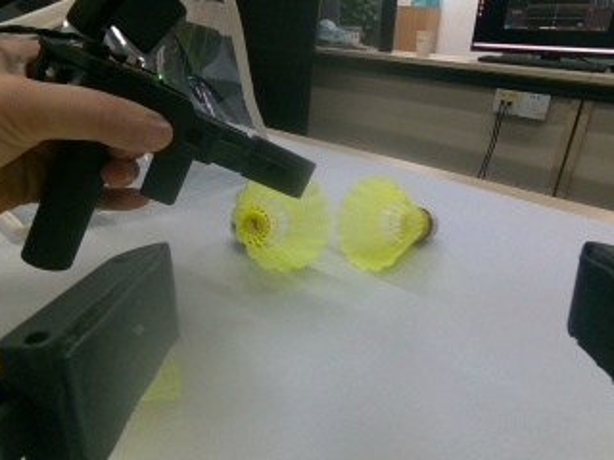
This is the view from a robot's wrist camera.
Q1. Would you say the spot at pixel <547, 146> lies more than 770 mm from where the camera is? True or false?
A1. true

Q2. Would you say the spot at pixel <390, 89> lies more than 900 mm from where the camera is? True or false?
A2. true

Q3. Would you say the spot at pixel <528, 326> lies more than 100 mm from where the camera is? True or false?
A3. true

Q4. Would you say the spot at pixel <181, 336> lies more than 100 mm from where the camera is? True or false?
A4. true

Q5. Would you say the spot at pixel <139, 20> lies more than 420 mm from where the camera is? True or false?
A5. false

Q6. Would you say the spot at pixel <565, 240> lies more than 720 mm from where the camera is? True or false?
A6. false

